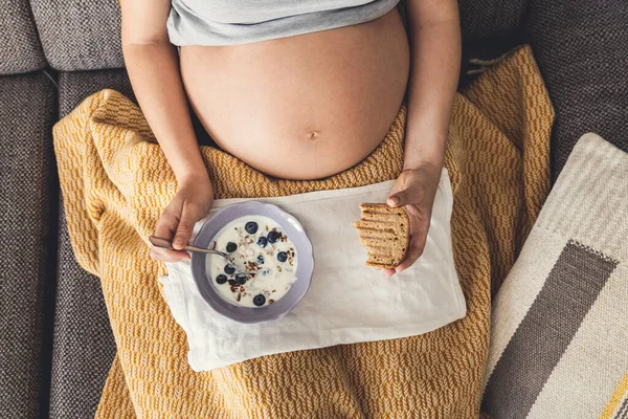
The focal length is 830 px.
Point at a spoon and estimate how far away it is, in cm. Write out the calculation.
Location: (193, 248)
Endpoints: (149, 238), (255, 272)
Size in the image = sqrt((255 - 149)^2 + (272 - 238)^2) = 111 px
True size: about 14.3 cm
Depth = focal length * true size / size in the image = 830 * 14.3 / 111 = 106.9 cm
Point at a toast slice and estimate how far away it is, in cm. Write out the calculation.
Location: (383, 234)
Endpoints: (376, 203), (391, 267)
Size in the image = sqrt((391 - 376)^2 + (267 - 203)^2) = 66 px
True size: about 8.7 cm
Depth = focal length * true size / size in the image = 830 * 8.7 / 66 = 109.4 cm
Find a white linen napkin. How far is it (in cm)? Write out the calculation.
Location: (332, 287)
Endpoints: (181, 325), (451, 254)
Size in the image = sqrt((451 - 181)^2 + (325 - 254)^2) = 279 px
True size: about 39.1 cm
Depth = focal length * true size / size in the image = 830 * 39.1 / 279 = 116.3 cm
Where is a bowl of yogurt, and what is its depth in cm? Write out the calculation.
Location: (253, 262)
Endpoints: (250, 201), (256, 322)
Size in the image = sqrt((256 - 250)^2 + (322 - 201)^2) = 121 px
True size: about 16.3 cm
Depth = focal length * true size / size in the image = 830 * 16.3 / 121 = 111.8 cm
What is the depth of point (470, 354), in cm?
120.8
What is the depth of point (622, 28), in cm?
128.0
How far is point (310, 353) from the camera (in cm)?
114.6
